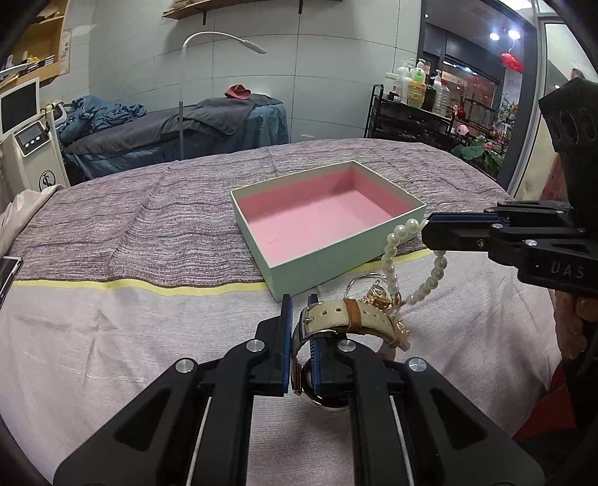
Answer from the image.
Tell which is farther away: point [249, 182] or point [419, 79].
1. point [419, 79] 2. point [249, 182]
1
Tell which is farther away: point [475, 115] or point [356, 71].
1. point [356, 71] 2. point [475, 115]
2
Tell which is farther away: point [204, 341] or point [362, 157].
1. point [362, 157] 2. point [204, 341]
1
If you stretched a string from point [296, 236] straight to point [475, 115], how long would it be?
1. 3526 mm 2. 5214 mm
2
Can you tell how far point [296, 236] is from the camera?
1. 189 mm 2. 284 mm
2
